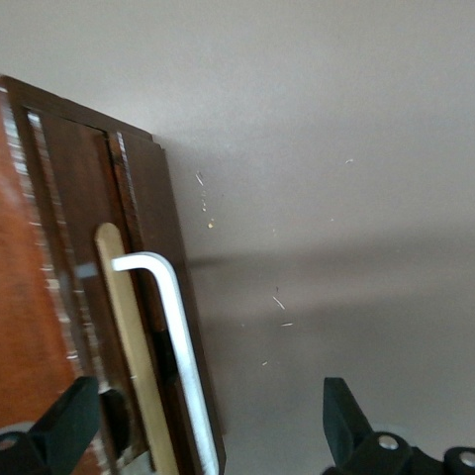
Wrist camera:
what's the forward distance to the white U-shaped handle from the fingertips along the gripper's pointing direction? The axial distance from the jaws to the white U-shaped handle is 5.3 centimeters.
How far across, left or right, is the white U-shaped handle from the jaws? The lateral move that lines the hand up with the white U-shaped handle is 3.7 centimeters to the left.
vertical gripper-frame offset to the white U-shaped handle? From the hand camera's perspective, the white U-shaped handle is offset from the gripper centerline by 4.7 centimeters up.
